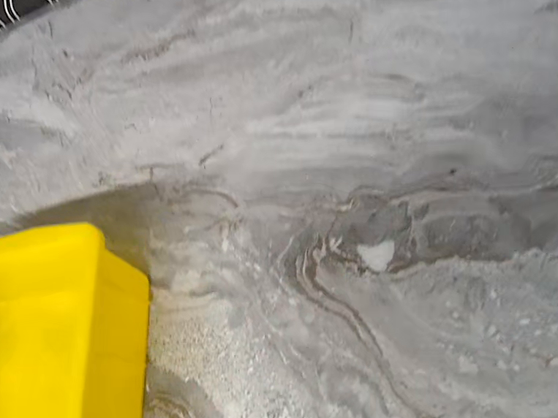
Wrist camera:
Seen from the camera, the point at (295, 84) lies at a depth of 15 inches.
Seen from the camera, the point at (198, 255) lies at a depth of 14 inches.
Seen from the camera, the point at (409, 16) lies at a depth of 14 inches.
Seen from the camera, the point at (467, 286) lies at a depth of 11 inches.
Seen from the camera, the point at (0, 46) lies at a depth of 21 inches.
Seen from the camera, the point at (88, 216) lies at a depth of 16 inches.
